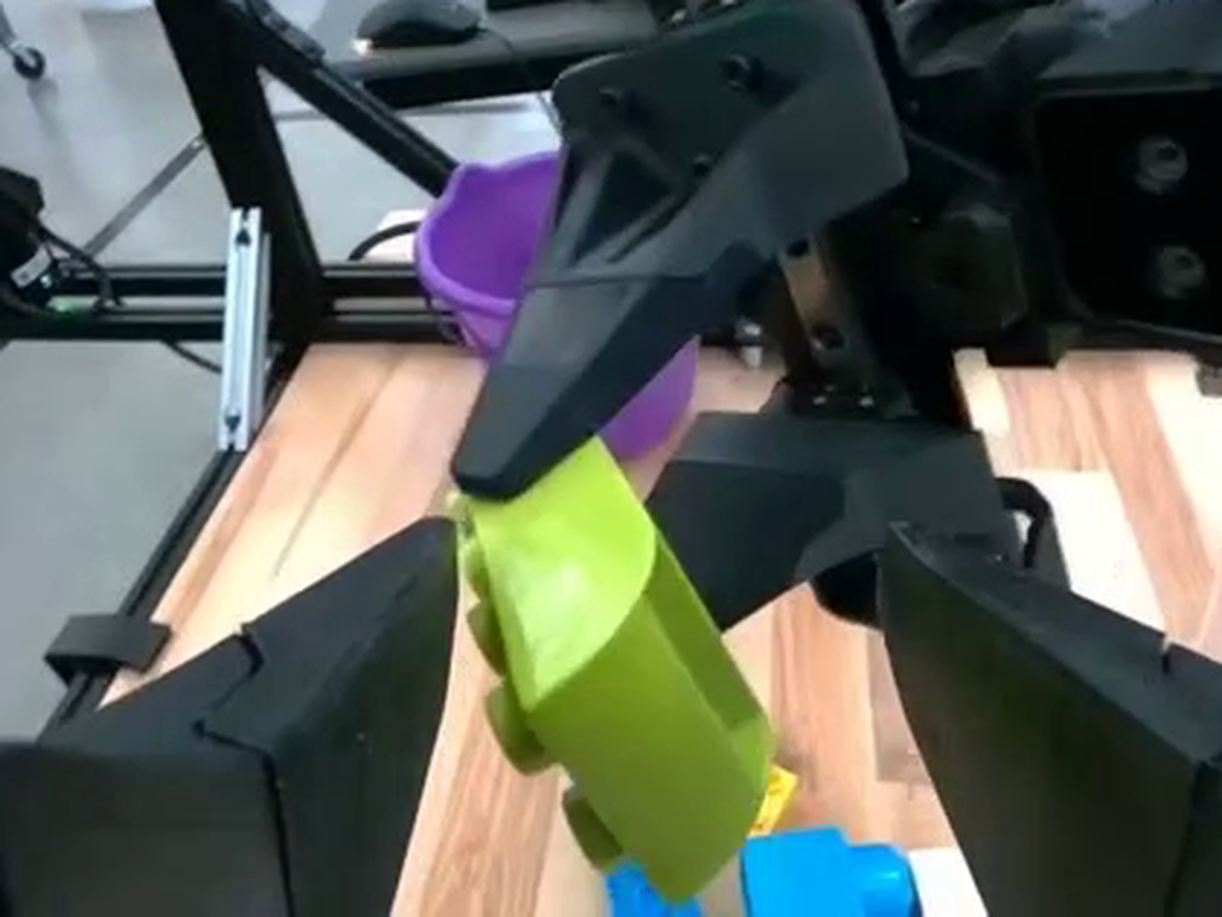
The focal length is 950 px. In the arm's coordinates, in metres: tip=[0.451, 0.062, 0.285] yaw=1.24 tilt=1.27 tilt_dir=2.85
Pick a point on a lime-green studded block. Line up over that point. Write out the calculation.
Lime-green studded block: pixel (624, 703)
Spot straight below the gripper: (674, 556)
Gap right in the picture ≈ -0.006 m
Gap up in the picture ≈ -0.021 m
Picture right, in the arm's axes = (cos(yaw), sin(yaw)) = (cos(1.24), sin(1.24)) = (0.325, 0.946)
Picture up, in the arm's axes = (-sin(yaw), cos(yaw)) = (-0.946, 0.325)
Move = gap right * picture right + gap up * picture up = -0.006 * (0.325, 0.946) + (-0.021) * (-0.946, 0.325) = (0.018, -0.013) m
Target = tip + move = (0.451, 0.062) + (0.018, -0.013) = (0.469, 0.049) m
Distance to move = sqrt(0.018^2 + (-0.013)^2) = 0.022 m
Lined up before moving (within 0.02 m)? 0.022 >= 0.02, so no
